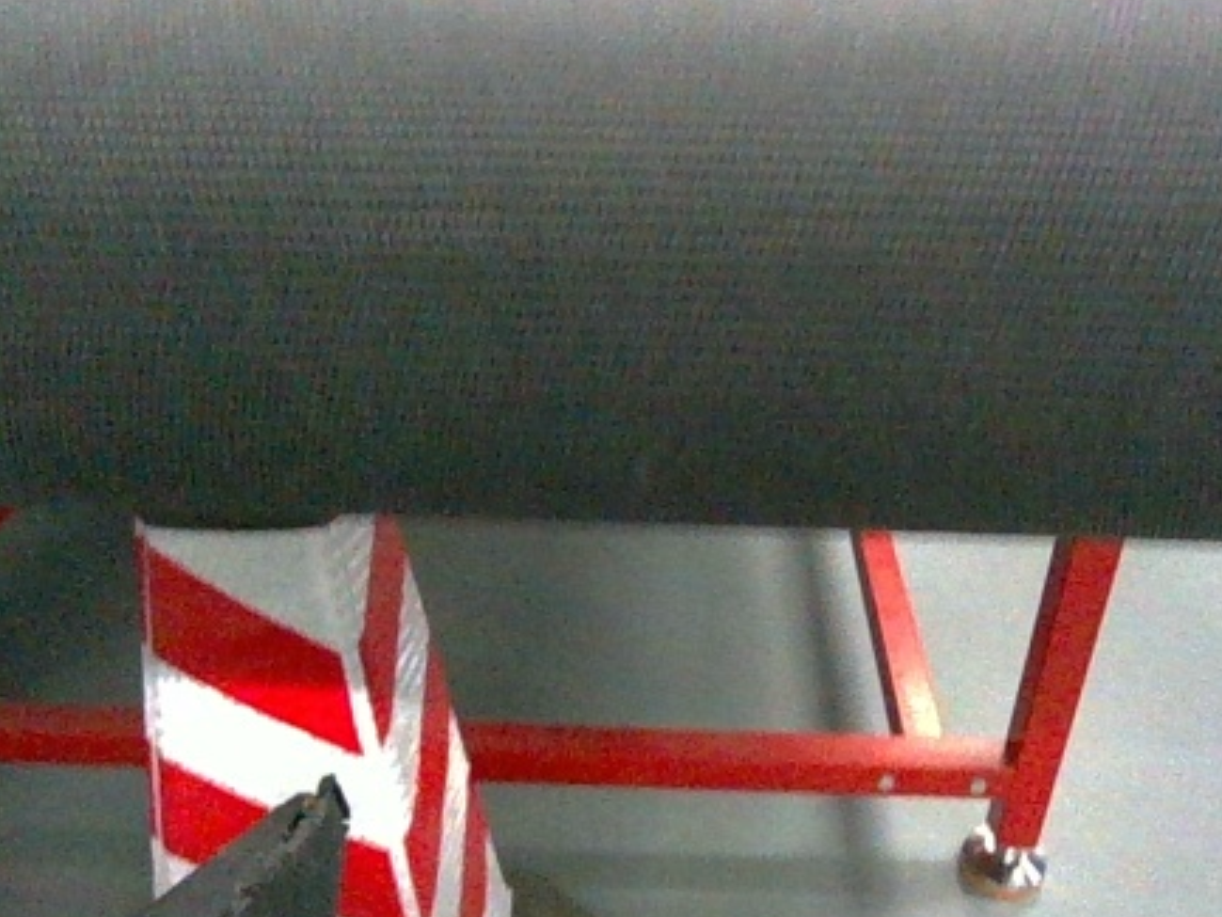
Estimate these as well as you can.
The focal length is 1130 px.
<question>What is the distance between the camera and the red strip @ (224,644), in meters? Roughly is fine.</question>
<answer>0.58</answer>
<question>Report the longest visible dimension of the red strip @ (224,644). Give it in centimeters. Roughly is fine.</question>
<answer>12</answer>
